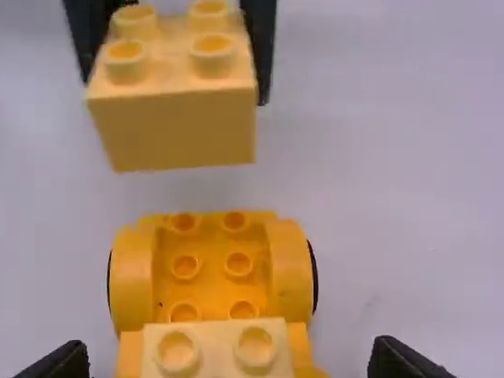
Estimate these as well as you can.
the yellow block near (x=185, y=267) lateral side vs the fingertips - Left.
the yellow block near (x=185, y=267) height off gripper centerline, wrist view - 1.3 cm up.
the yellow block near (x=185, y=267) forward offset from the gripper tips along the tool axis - 2.4 cm.
